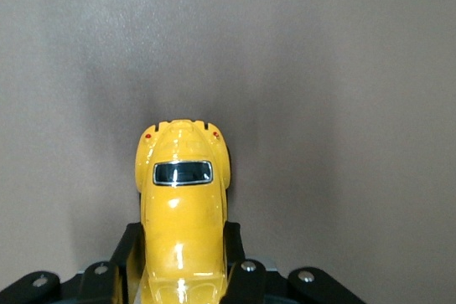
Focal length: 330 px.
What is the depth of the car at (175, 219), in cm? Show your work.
Physical size ≈ 3.9 cm
Edges: (141, 219), (225, 219)
Size in pixels = 225 - 141 = 84 px
Depth = focal length * physical size / size in pixels = 330 * 3.9 / 84 = 15.3 cm
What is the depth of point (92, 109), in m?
0.174
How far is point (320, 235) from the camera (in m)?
0.191
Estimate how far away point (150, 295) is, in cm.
14.3
